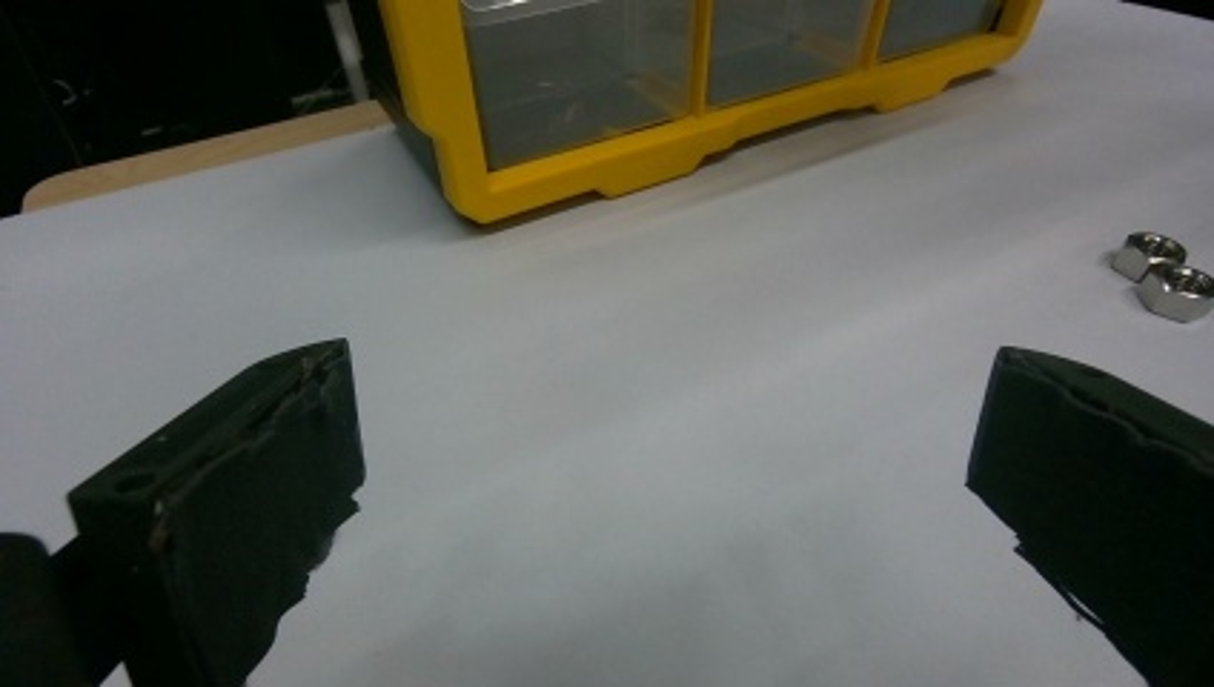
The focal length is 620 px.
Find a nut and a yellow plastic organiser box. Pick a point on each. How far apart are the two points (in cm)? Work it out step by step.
Nut: at (1178, 287), depth: about 23.7 cm
Yellow plastic organiser box: at (574, 95), depth: about 28.5 cm
Offset across the image: about 25.2 cm
Depth offset = 28.5 - 23.7 = 4.8 cm
Distance = sqrt(offset across the image^2 + depth offset^2) = sqrt(25.2^2 + 4.8^2) = 25.7 cm
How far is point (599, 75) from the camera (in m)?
0.286
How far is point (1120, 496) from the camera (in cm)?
6.7
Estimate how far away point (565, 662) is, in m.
0.158
